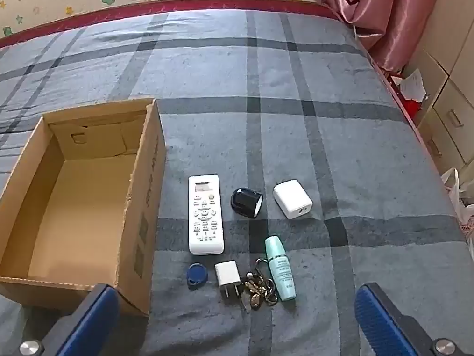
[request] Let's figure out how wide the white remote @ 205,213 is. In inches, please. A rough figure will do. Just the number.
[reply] 2
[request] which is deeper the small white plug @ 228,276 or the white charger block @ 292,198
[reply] white charger block
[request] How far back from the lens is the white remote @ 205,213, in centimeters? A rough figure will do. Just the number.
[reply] 41
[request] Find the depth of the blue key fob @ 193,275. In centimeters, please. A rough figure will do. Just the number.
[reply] 37
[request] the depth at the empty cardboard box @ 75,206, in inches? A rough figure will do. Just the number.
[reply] 17
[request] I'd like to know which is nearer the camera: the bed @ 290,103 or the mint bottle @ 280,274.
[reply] mint bottle
